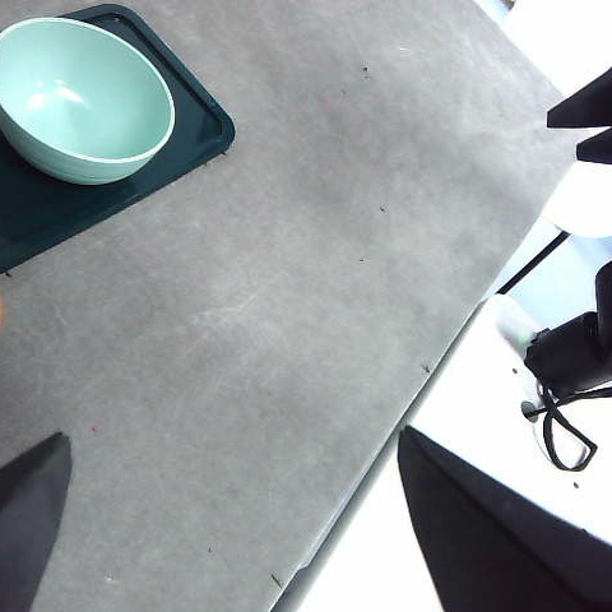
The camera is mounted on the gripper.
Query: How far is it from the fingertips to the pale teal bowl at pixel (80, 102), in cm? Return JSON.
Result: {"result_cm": 38.8}
